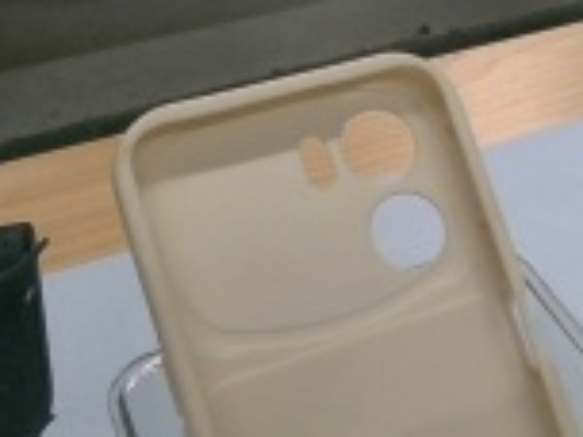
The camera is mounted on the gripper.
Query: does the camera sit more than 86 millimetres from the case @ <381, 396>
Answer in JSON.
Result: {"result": true}
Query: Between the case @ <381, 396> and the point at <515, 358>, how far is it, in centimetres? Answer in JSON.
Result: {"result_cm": 3.3}
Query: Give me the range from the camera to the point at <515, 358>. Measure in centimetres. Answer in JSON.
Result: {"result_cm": 18.8}
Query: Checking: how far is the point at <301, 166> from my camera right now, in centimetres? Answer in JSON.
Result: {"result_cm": 19.0}
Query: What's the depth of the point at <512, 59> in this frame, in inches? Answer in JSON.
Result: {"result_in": 16.7}
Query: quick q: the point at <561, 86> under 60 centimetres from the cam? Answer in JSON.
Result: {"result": true}
